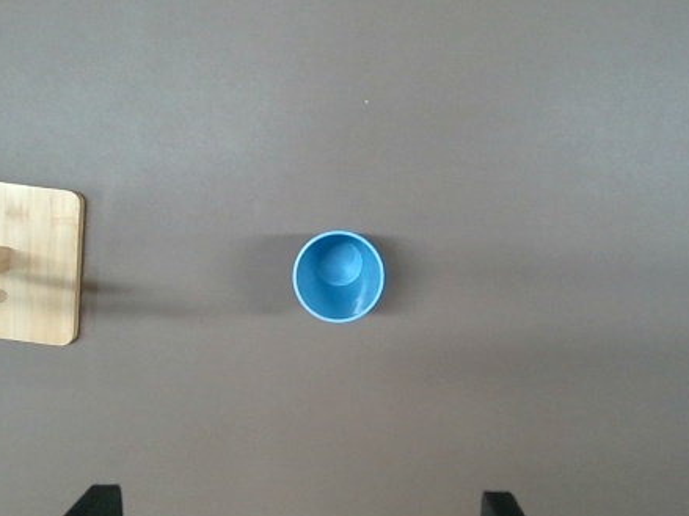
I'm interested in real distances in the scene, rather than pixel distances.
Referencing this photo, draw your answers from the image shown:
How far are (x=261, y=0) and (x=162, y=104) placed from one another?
5.46 inches

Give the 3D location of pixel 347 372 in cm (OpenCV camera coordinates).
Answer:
(0.3, 12.2, 64.2)

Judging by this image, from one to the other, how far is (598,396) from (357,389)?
0.262 m

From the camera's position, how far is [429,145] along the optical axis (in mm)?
618

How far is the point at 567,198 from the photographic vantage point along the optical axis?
0.626 m

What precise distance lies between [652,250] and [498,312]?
6.76 inches

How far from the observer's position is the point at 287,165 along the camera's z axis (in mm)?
618

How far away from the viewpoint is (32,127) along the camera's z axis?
0.609m

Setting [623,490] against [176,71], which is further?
[623,490]

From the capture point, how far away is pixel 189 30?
1.975ft

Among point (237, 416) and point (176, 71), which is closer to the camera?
point (176, 71)

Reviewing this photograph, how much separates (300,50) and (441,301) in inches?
11.36

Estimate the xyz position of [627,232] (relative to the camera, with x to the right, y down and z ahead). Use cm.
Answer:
(29.2, -2.5, 63.1)

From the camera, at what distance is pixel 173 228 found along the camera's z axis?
2.044 feet

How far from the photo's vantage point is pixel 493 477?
2.154ft

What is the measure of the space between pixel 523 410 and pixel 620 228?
21.6 cm

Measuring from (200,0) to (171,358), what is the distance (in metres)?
0.359

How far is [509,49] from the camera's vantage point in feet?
1.998

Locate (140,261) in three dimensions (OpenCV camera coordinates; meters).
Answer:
(-0.210, 0.004, 0.626)

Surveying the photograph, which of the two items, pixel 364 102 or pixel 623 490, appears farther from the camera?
pixel 623 490

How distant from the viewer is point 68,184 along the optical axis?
2.020 ft
